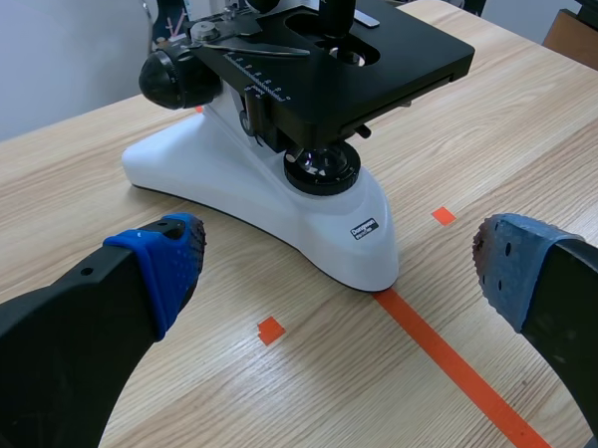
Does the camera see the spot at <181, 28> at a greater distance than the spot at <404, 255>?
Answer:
yes
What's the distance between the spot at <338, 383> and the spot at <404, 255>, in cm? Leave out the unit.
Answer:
14.0
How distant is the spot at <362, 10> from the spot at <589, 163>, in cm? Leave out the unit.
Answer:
36.4
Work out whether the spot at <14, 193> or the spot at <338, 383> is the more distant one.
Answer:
spot at <14, 193>
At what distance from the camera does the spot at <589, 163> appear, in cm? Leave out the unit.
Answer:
46.3
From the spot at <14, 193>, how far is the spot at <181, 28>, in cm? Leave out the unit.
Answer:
99.4
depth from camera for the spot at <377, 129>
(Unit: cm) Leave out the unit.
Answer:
49.9
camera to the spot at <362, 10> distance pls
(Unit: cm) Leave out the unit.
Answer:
28.3
